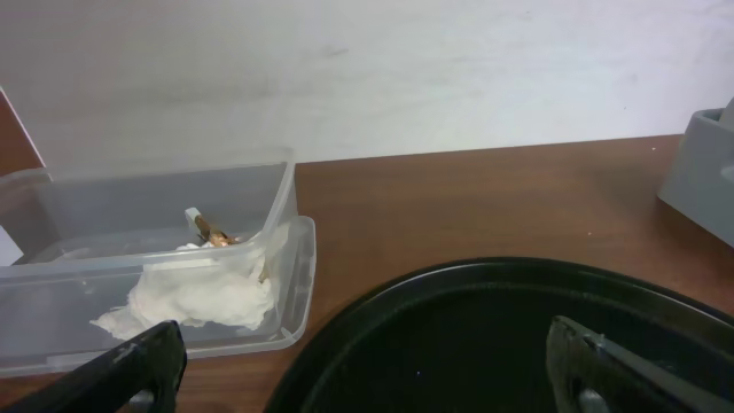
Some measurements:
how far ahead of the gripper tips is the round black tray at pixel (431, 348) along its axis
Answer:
Along the gripper's pointing direction, the round black tray lies ahead of the fingertips by 0.139 m.
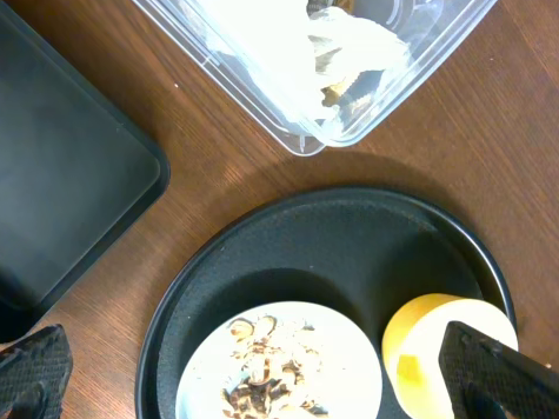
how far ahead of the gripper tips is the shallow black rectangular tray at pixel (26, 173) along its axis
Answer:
Along the gripper's pointing direction, the shallow black rectangular tray at pixel (26, 173) lies ahead of the fingertips by 0.203 m.
